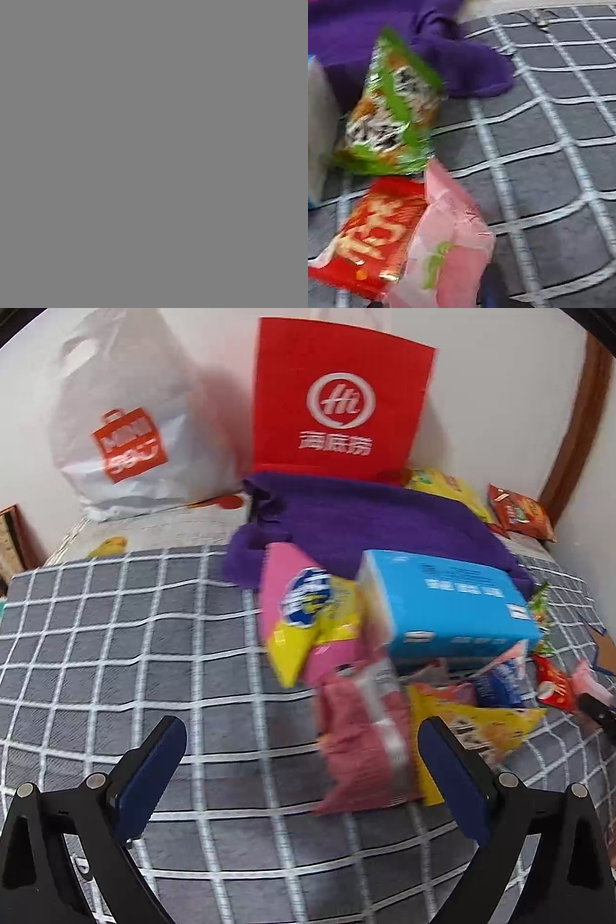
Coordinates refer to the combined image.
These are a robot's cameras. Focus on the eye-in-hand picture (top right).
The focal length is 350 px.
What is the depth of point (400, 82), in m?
0.176
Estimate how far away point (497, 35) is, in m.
0.275
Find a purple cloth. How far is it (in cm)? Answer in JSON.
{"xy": [354, 32], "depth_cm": 32.5}
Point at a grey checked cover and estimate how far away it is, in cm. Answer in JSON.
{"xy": [558, 117], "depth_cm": 20.1}
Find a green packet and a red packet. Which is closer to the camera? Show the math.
Green packet: pixel (394, 117), depth ≈ 17.4 cm
Red packet: pixel (377, 235), depth ≈ 14.3 cm
Compare the depths: 14.3 < 17.4
Closer: red packet
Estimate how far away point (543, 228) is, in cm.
15.8
